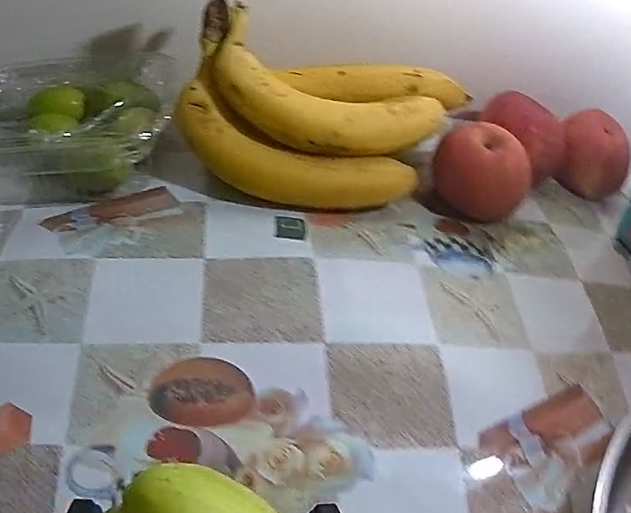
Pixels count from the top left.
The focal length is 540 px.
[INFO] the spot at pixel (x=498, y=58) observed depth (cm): 45.2
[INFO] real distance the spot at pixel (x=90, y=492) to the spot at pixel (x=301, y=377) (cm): 12.1
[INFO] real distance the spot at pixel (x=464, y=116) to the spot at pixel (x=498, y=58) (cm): 6.8
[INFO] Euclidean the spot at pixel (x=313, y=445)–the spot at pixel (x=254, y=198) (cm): 18.6
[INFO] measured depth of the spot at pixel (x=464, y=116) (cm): 49.2
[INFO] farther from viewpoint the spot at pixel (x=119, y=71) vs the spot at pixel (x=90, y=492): spot at pixel (x=119, y=71)
